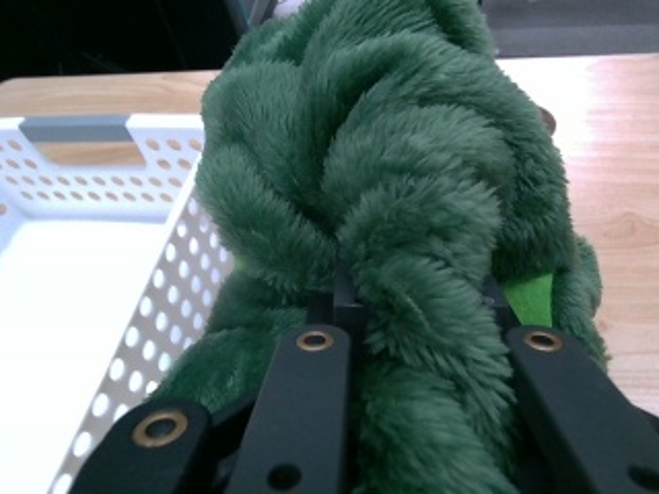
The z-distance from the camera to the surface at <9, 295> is 324 mm.
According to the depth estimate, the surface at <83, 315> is 302 mm from the camera.
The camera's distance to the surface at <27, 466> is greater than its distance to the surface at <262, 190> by 153 mm.
